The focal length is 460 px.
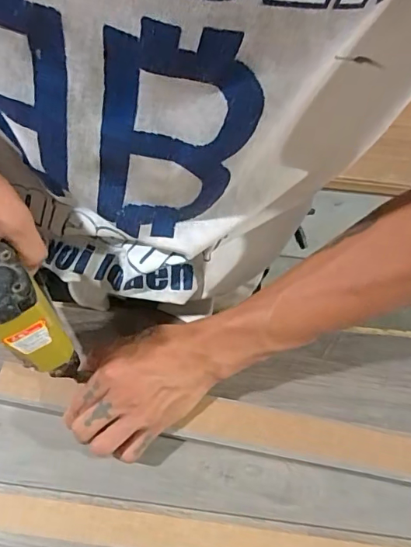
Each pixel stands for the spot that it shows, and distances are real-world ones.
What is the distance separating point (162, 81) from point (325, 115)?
3.90 inches

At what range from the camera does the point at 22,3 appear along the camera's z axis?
20.9 centimetres

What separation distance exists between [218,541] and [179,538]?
3.0 cm

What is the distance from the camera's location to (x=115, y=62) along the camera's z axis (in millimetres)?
230

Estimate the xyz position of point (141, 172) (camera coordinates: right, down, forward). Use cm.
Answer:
(-4.3, -6.2, 29.4)

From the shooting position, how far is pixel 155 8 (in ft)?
0.651

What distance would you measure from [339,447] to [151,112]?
1.004ft

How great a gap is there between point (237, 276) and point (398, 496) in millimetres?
230

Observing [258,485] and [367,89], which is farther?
[258,485]

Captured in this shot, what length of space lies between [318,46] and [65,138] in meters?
0.146

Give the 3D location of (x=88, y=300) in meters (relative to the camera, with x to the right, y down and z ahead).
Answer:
(-0.118, 0.029, 0.442)

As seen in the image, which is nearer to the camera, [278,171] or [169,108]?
[169,108]

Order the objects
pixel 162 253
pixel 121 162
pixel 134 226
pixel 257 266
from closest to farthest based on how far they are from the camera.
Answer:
pixel 121 162, pixel 134 226, pixel 162 253, pixel 257 266

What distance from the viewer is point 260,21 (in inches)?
7.91

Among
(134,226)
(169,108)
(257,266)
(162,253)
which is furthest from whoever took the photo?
(257,266)

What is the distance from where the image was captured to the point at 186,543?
33.5cm

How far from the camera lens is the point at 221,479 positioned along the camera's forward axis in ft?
1.249

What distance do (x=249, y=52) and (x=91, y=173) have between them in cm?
13.0

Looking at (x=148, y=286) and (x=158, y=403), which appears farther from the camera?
(x=148, y=286)

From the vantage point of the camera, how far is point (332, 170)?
0.315m

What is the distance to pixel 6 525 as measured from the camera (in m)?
0.338

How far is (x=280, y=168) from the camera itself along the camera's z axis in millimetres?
314

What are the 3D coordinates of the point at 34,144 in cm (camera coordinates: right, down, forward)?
(-10.9, -7.9, 28.5)
